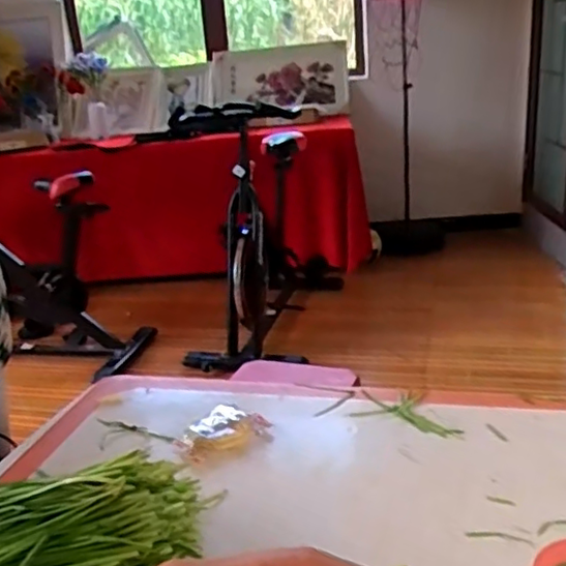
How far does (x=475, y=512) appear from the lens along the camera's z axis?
0.606 metres

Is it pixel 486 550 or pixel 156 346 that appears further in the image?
pixel 156 346

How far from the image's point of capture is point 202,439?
0.727 metres

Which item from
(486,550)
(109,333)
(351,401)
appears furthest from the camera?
(109,333)

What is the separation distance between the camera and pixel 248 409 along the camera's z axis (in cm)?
78.4

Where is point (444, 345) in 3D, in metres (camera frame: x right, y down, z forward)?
(0.646, 0.250, 2.661)

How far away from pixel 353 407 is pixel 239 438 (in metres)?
0.150

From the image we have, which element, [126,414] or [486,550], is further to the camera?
[126,414]

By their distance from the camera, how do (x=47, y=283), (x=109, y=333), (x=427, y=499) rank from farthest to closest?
(x=109, y=333)
(x=47, y=283)
(x=427, y=499)

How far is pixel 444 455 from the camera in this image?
0.697 meters

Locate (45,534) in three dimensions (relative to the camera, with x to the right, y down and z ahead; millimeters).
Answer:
(-168, 177, 456)

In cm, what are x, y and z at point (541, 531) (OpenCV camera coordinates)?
(22.5, 21.6, 57.5)

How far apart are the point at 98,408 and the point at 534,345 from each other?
2.114 meters

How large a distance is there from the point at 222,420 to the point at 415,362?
5.826ft

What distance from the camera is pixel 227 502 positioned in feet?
2.103

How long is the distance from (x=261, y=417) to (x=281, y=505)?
5.43 inches

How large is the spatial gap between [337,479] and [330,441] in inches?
2.48

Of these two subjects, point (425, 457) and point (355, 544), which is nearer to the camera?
point (355, 544)

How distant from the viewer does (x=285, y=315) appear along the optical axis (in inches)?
112.57

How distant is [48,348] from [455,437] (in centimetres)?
208.5

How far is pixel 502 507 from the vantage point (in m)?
0.609

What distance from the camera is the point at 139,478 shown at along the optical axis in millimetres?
504

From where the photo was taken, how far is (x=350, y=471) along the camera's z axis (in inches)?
27.22
